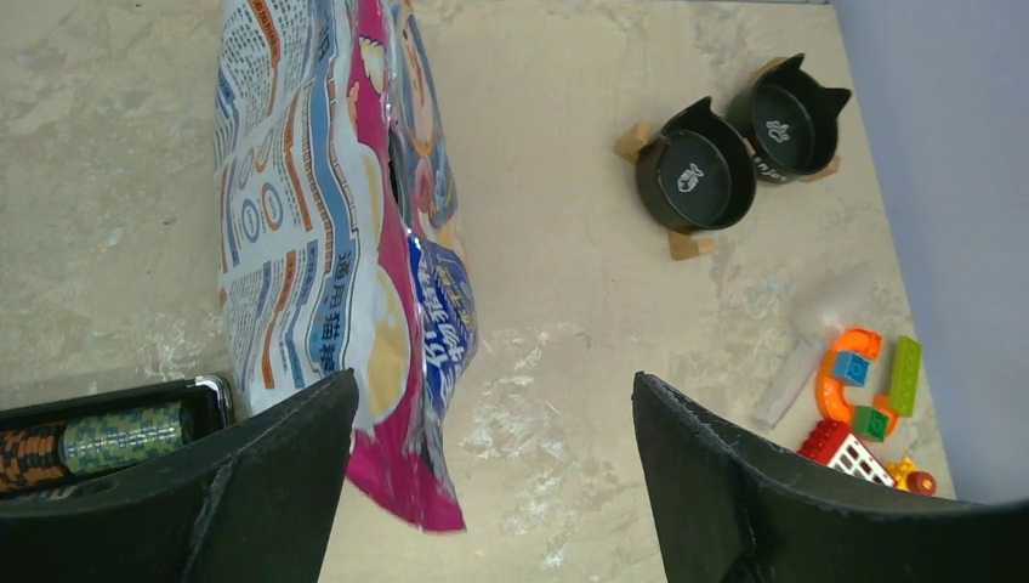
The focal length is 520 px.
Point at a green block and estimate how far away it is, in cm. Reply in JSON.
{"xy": [909, 349], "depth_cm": 64.4}
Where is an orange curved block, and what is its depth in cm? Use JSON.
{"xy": [859, 340], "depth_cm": 62.2}
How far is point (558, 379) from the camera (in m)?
0.510
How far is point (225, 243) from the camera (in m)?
0.323
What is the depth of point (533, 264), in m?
0.515
